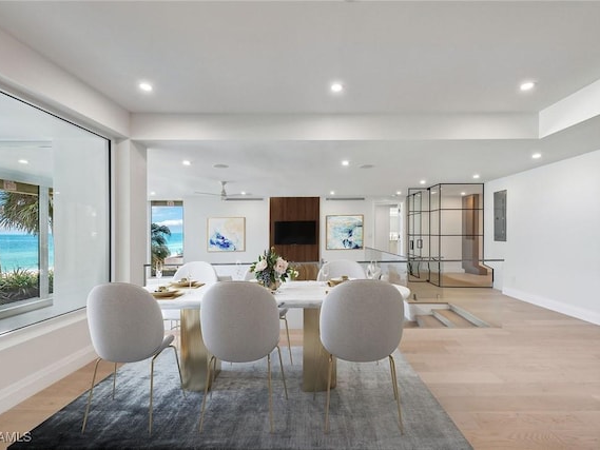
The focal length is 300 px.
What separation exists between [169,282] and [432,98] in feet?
10.5

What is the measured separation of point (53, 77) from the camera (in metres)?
2.38

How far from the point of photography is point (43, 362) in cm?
245

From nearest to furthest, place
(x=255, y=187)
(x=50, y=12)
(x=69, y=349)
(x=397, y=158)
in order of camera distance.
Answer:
(x=50, y=12)
(x=69, y=349)
(x=397, y=158)
(x=255, y=187)

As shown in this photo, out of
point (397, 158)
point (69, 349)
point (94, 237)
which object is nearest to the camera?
point (69, 349)

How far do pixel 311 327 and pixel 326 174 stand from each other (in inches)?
148

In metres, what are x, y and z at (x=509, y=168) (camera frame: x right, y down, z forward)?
(3.68, -1.00, 5.24)

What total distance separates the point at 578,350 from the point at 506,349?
748 mm

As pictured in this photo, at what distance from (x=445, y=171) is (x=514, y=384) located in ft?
12.6

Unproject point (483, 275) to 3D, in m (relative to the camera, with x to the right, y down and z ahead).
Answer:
(4.58, 1.27, 7.45)

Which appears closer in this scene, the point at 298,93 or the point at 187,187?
the point at 298,93

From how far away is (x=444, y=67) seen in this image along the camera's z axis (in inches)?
96.0

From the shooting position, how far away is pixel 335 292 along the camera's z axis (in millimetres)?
1862

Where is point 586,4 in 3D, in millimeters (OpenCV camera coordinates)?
(1702, -1309, 1780)

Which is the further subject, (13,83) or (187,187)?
(187,187)

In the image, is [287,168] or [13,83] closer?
[13,83]

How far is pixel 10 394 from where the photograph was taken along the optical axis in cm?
214

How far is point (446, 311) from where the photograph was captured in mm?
5320

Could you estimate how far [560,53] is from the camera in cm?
225

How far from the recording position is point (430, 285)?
18.4ft

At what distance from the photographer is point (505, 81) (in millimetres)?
2683

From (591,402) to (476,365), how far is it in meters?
0.80

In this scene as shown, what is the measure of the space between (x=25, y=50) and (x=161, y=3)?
4.14 feet
